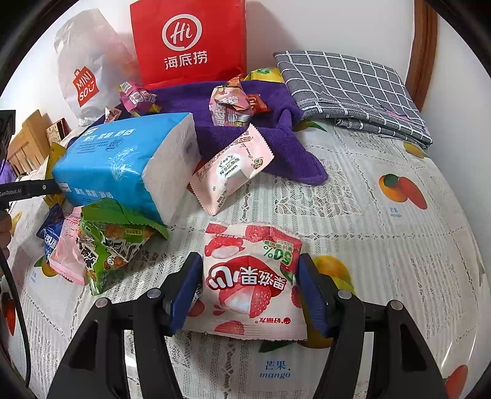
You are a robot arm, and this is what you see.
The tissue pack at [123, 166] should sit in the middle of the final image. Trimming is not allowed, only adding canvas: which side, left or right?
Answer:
Left.
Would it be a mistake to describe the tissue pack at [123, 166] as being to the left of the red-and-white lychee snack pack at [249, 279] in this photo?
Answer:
No.
